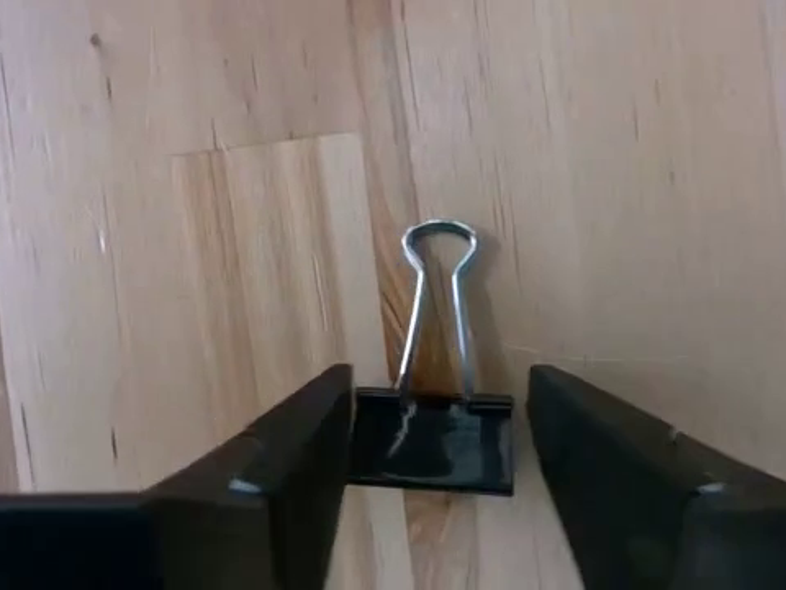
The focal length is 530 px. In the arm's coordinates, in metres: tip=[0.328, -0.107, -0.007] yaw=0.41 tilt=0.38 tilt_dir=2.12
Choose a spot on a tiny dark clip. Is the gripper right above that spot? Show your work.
Tiny dark clip: at (429, 440)
Where the gripper would land: (451, 389)
Offset right in the image ≈ -0.004 m
Offset up in the image ≈ -0.010 m
Image right, in the arm's axes = (cos(yaw), sin(yaw)) = (cos(0.41), sin(0.41)) = (0.917, 0.399)
Image up, in the arm's axes = (-sin(yaw), cos(yaw)) = (-0.399, 0.917)
Move = offset right · image right + offset up · image up = -0.004 · (0.917, 0.399) + (-0.010) · (-0.399, 0.917) = (0.000, -0.011) m
Goal = tip + move = (0.328, -0.107) + (0.000, -0.011) = (0.328, -0.118) m
Length of the move = √(0.000² + (-0.011)²) = 0.011 m
Lined up (within 0.02 m)? 0.011 < 0.02, so yes
